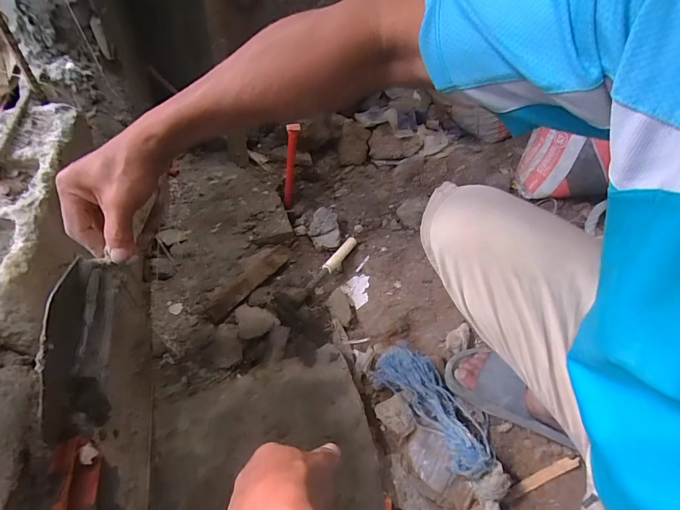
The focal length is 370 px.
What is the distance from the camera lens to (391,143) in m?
1.031

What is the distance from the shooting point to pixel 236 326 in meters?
0.778

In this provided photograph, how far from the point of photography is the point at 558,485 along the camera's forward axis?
2.012 ft

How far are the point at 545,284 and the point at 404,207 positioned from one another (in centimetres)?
58.7

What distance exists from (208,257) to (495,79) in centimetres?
72.1

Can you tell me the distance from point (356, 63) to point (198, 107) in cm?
15.3

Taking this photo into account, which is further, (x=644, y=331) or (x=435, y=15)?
(x=435, y=15)

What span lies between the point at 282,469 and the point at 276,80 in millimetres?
324

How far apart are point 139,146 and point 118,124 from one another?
401 mm

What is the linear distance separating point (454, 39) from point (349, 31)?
3.53 inches

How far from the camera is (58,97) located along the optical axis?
2.056 ft

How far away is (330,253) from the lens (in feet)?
3.100

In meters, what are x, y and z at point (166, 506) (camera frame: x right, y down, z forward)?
(-0.265, 0.385, 0.567)

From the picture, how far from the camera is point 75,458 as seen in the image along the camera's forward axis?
377 mm

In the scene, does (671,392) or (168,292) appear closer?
(671,392)

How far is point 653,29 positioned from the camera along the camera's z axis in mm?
194

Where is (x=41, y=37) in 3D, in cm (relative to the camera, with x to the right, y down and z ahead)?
(-50.0, -36.4, 62.0)

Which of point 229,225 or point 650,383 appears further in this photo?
point 229,225

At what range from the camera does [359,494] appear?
57.3cm

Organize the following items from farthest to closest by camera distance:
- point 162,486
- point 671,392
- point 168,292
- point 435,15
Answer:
point 168,292
point 162,486
point 435,15
point 671,392

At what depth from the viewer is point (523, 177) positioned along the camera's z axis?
38.78 inches

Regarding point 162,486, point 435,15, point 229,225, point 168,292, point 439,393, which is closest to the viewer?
point 435,15

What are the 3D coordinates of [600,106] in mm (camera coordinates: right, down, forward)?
(170, -97, 243)
